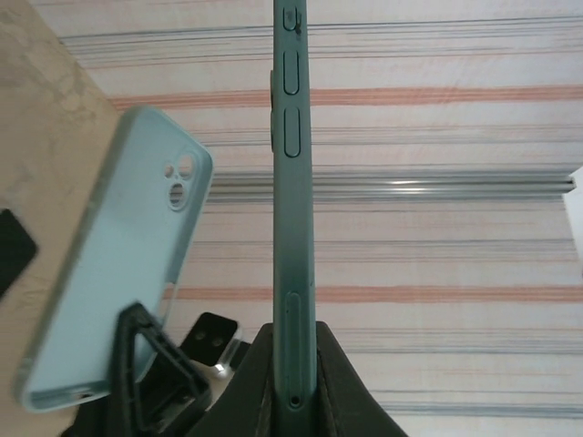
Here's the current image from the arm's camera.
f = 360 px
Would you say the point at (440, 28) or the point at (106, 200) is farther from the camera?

the point at (440, 28)

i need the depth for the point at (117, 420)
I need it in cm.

18.2 cm

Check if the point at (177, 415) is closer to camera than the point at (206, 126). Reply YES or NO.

YES

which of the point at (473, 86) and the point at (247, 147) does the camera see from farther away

the point at (247, 147)

